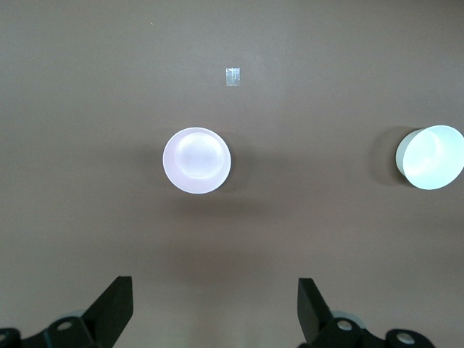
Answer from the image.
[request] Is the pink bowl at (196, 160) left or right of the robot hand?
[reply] left
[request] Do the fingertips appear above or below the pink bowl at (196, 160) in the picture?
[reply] below
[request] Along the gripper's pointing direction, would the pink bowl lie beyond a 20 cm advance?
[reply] yes
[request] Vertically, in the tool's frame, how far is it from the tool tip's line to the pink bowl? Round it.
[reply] up: 6 cm
